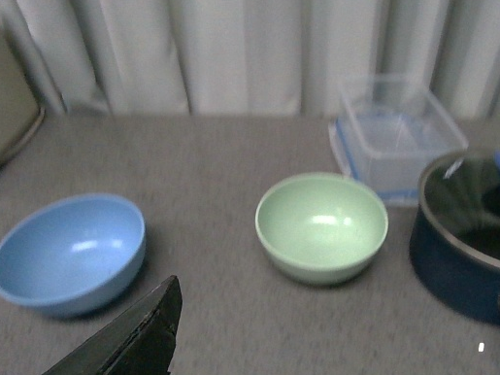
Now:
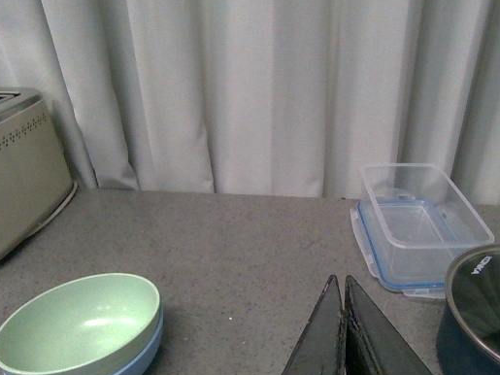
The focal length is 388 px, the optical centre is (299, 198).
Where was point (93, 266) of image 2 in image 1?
[71, 189]
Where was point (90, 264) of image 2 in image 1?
[68, 187]
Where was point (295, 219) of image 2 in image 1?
[273, 136]
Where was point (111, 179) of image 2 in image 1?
[79, 102]
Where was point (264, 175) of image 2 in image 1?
[240, 93]
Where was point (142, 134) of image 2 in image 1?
[107, 51]
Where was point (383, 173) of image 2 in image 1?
[361, 88]
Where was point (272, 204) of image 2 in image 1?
[249, 123]
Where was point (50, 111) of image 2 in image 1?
[0, 26]
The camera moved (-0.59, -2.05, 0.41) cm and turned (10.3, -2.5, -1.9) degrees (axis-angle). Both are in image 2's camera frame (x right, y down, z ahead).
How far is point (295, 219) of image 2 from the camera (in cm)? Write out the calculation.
Same point in image 1: (273, 136)
Lens distortion: small
Without the rotation = (273, 136) rotated by (-10.3, 2.5, 1.9) degrees = (291, 206)
Shift in y = 206 - 219 = -13 px
Pixels from centre = 206 - 198 = 8 px
Depth = (focal length * move down - pixels from centre * move ahead) / shift = (388 * (-2.05) - 8 * 0.41) / (-13) = (-795.4 - 3.28) / (-13) = -798.68 / (-13) = 61.4 cm
